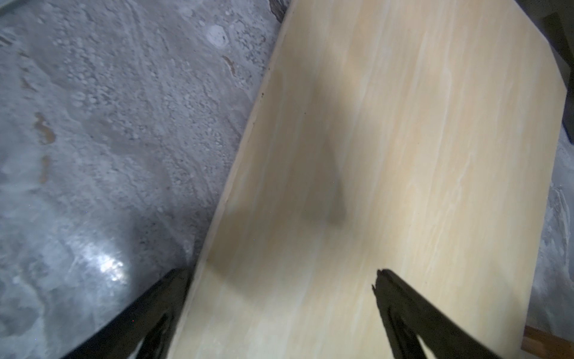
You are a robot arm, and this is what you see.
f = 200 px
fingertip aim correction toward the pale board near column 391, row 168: Right by 7.1 cm; up by 2.9 cm
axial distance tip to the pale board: 5.5 cm
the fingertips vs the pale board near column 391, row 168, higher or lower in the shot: Lower
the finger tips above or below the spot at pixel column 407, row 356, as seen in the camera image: Above
